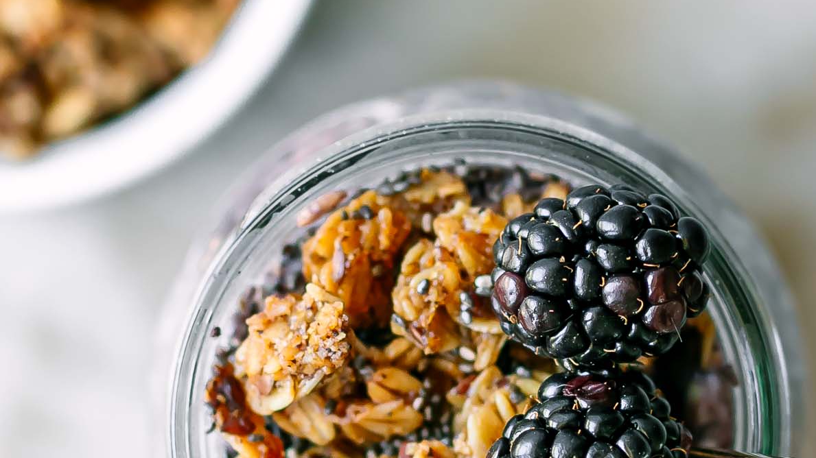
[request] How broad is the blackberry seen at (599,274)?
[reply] 2.4 cm
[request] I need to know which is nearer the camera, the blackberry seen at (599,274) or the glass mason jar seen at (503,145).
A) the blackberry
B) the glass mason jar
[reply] A)
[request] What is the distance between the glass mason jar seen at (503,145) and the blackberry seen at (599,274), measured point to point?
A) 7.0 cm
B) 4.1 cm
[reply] B)
